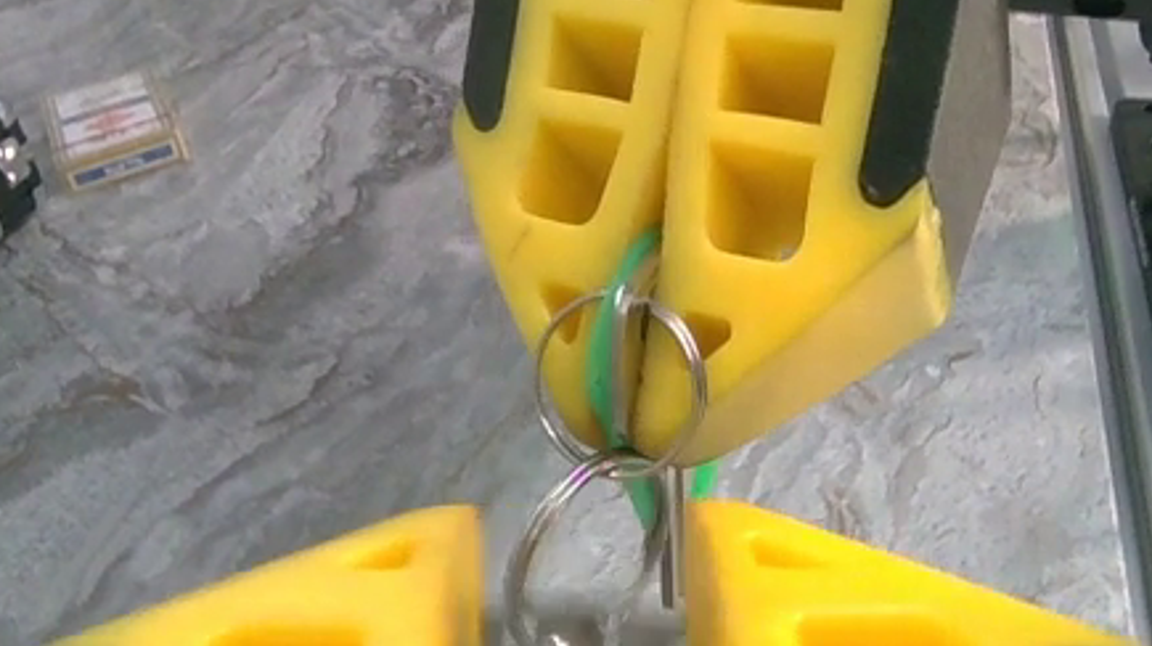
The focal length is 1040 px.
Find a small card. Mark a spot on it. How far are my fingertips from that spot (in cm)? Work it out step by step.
Where the fingertips would meet: pixel (575, 562), depth: about 9.3 cm
Small card: pixel (115, 131), depth: about 52.3 cm
Forward = object depth - fingertip depth = 52.3 - 9.3 = 43.0 cm
Right of the fingertips: about -22.7 cm
Down from the fingertips: about -5.5 cm
Straight-line distance = sqrt(forward^2 + right^2 + down^2) = sqrt(43.0^2 + (-22.7)^2 + (-5.5)^2) = 48.9 cm
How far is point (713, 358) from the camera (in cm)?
10.0
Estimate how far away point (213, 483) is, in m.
0.353
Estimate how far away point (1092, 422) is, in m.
0.340
